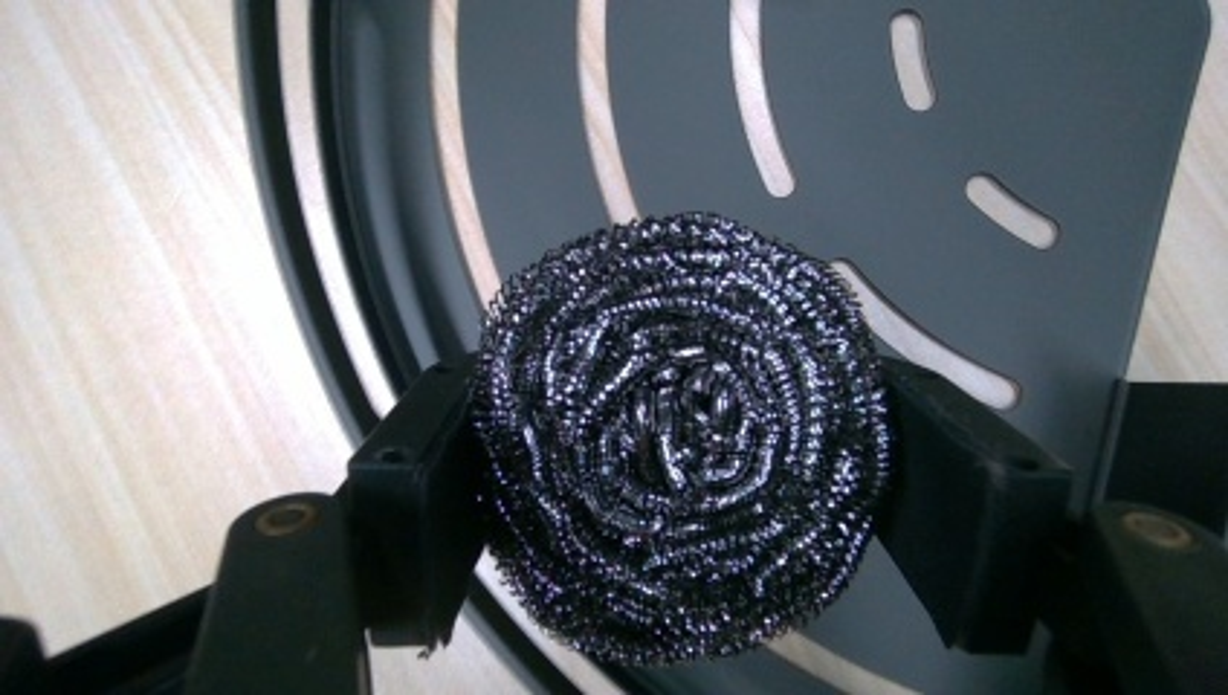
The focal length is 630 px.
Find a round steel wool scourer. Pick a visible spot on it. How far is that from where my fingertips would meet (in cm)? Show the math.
Where the fingertips would meet: at (662, 383), depth ≈ 11.2 cm
Round steel wool scourer: at (679, 398), depth ≈ 7.9 cm
Forward = object depth - fingertip depth = 7.9 - 11.2 = -3.3 cm
Right of the fingertips ≈ -0.1 cm
Down from the fingertips ≈ 0.0 cm
Straight-line distance = √(forward² + right² + down²) = √((-3.3)² + (-0.1)² + 0.0²) = 3.3 cm
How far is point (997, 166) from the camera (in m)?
0.157
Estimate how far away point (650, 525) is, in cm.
8.0
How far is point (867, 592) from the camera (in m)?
0.159
